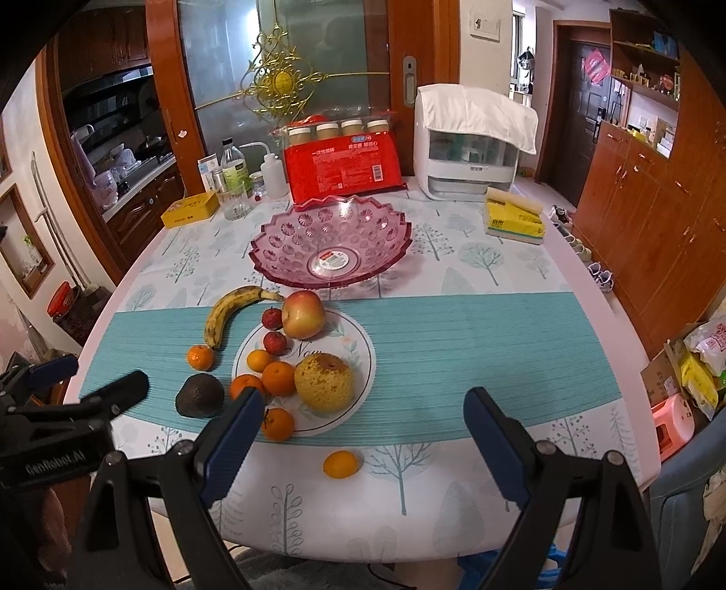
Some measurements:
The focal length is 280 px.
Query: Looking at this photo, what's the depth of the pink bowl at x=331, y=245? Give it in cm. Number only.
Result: 53.0
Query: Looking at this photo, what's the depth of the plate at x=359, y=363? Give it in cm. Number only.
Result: 36.3
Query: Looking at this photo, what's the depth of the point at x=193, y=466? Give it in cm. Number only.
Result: 6.5
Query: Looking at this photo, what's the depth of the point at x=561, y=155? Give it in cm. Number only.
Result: 218.8
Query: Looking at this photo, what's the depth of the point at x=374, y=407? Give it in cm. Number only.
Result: 32.2
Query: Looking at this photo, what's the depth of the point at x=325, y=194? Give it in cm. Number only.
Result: 62.5
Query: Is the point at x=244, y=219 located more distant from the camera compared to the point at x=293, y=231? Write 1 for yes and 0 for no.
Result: 1
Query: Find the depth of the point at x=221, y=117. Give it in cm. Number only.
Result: 61.3
